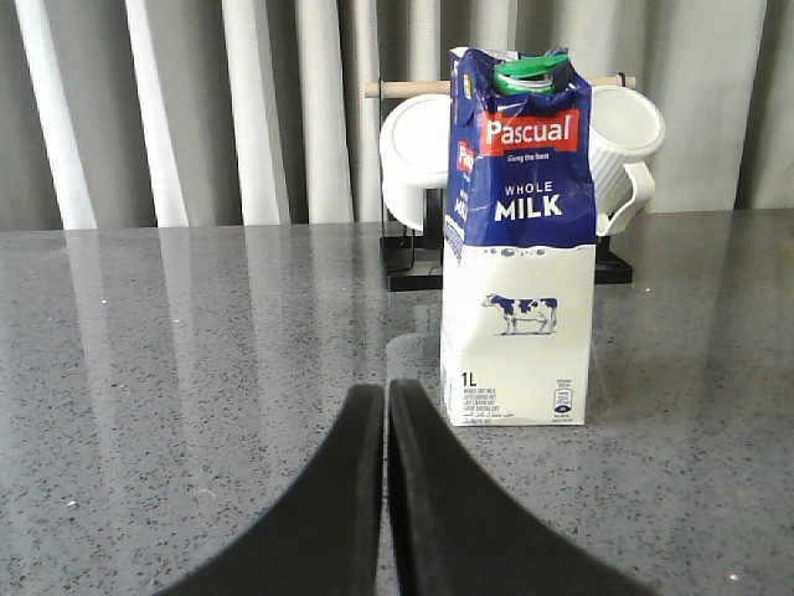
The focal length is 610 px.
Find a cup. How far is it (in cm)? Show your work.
Pixel: (627, 124)
Endpoints: (627, 88), (627, 224)
Size in pixels = 224 - 88 = 136 px
Real size ~ 11.0 cm
Depth = focal length * real size / size in pixels = 610 * 11.0 / 136 = 49.3 cm
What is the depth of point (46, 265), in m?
0.639
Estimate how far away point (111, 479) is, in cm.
31.4
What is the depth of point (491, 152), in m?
0.279
